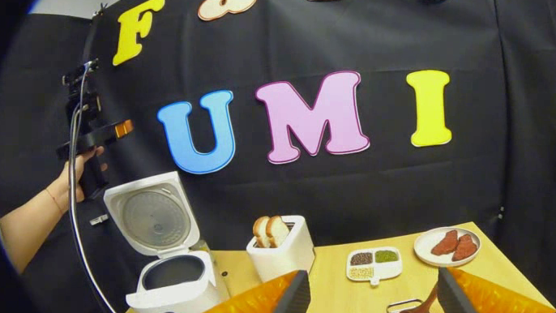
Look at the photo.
Quick one: depth of the spot at (x=487, y=113), in cm? Format: JSON
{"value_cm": 73.7}
Tell me the distance between the camera and the spot at (x=267, y=203). [cm] Format: JSON
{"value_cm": 96.7}
Compare the depth of the spot at (x=377, y=123) and the spot at (x=184, y=289). Which is farther? Format: JSON
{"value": "spot at (x=377, y=123)"}
Find the distance between the spot at (x=421, y=35) and the camera. [cm] Format: JSON
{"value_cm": 74.5}
The spot at (x=451, y=10) is how far from the camera, in cm? Format: JSON
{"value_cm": 69.5}
What's the camera depth reading for the spot at (x=389, y=241), in cm? Format: JSON
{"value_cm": 75.5}
distance from the spot at (x=421, y=35) to the spot at (x=184, y=289), in cm? Format: JSON
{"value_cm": 112.9}
